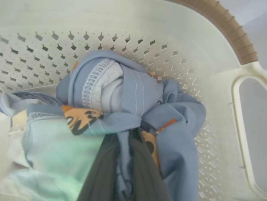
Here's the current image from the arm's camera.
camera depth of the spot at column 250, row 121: 30 centimetres
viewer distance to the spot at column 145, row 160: 6 centimetres
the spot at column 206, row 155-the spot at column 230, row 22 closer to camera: The spot at column 230, row 22
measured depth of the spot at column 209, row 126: 14 centimetres
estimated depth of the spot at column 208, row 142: 15 centimetres
